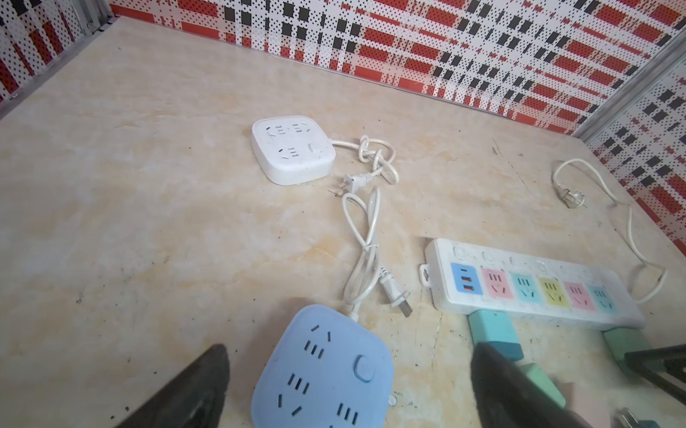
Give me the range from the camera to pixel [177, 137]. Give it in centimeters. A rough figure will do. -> About 34 cm.
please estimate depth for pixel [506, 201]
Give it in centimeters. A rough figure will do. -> About 46 cm.
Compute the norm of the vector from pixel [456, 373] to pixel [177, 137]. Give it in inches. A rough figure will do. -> The distance is about 16 in.
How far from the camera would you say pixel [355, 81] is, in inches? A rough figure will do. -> Roughly 22 in from the viewpoint.
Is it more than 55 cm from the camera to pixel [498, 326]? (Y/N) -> N
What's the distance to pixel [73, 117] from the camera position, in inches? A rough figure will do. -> Roughly 12 in.
